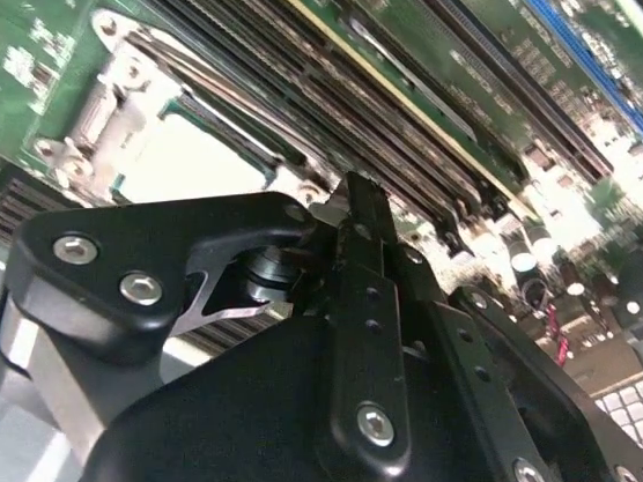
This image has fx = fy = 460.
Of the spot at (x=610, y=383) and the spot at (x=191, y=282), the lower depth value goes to the spot at (x=191, y=282).
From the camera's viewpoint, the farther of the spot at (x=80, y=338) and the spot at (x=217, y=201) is the spot at (x=217, y=201).
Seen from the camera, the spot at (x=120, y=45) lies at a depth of 13.6cm.
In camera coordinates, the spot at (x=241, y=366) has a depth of 7.1cm.
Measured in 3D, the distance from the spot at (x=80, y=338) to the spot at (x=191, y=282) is 2.9cm.
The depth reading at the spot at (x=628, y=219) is 16.8cm.
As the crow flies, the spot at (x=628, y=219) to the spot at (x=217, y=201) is 15.3cm.
